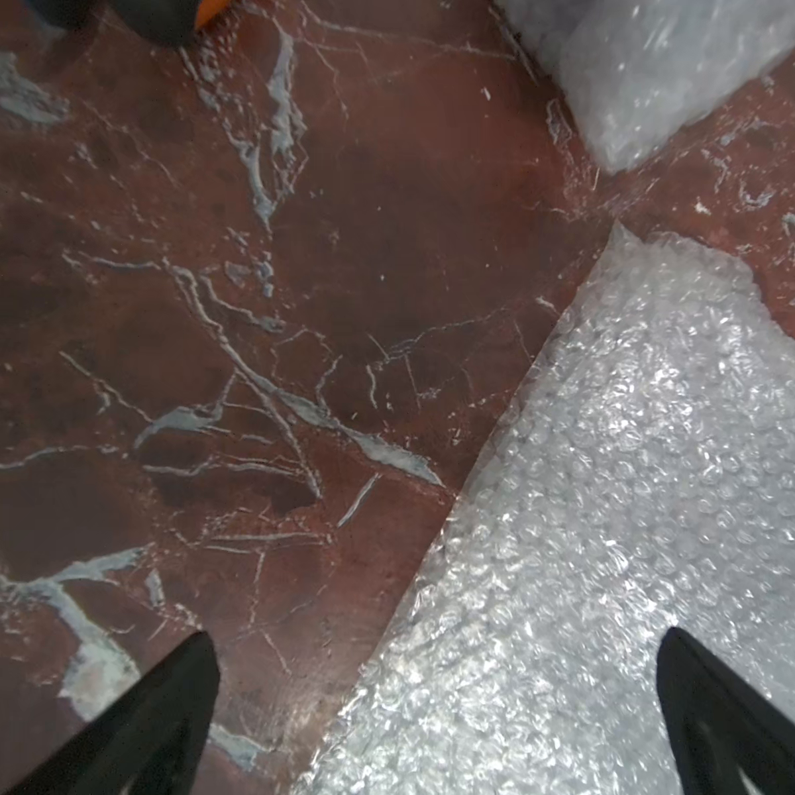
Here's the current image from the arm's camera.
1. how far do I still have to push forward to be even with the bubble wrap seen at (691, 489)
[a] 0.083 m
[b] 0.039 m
[a]
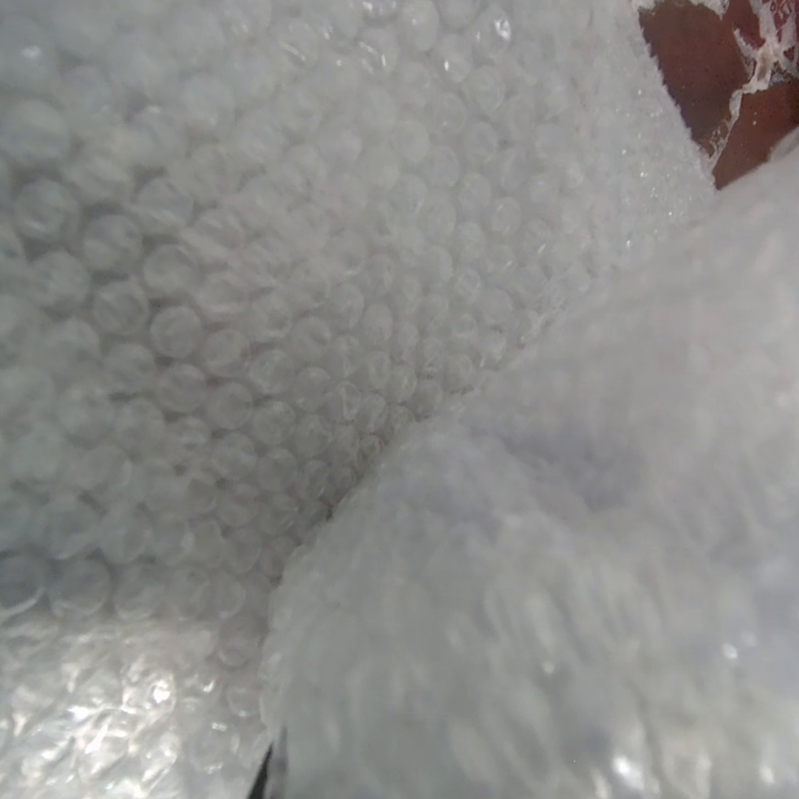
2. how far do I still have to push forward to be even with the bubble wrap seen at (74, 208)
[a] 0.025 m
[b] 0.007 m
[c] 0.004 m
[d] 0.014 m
[a]
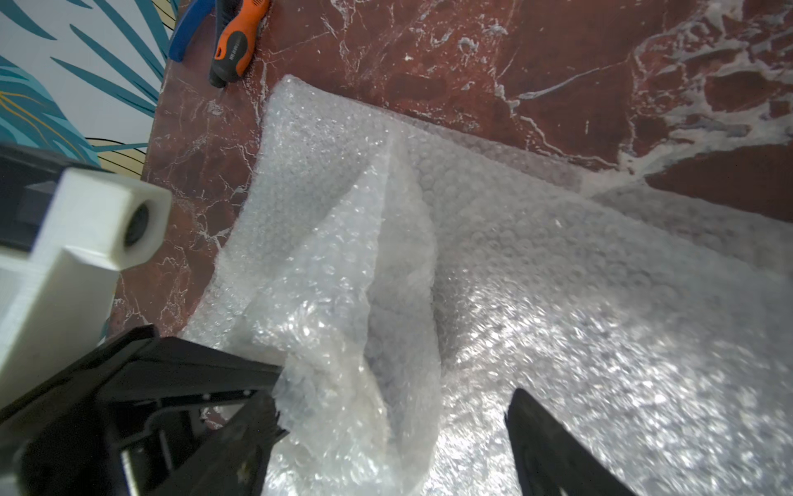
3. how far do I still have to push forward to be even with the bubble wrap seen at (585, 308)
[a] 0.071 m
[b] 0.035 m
[a]
